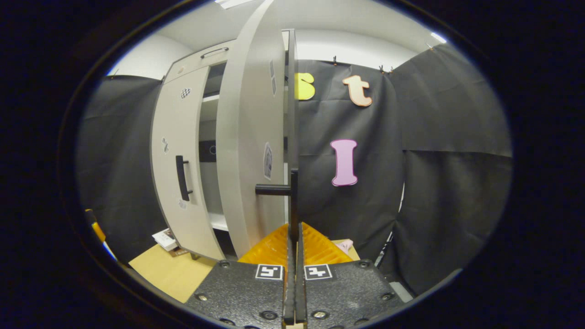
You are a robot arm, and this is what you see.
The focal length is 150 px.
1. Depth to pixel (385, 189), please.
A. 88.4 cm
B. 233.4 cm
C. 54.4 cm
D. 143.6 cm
A.
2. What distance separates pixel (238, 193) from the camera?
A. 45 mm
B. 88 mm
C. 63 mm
B.
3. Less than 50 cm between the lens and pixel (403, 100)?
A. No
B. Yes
A.
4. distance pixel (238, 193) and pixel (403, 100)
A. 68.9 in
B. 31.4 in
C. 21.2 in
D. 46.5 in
D.
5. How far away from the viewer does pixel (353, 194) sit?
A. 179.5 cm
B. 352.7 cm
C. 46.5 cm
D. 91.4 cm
D.
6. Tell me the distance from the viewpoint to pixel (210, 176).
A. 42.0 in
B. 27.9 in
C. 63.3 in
B.
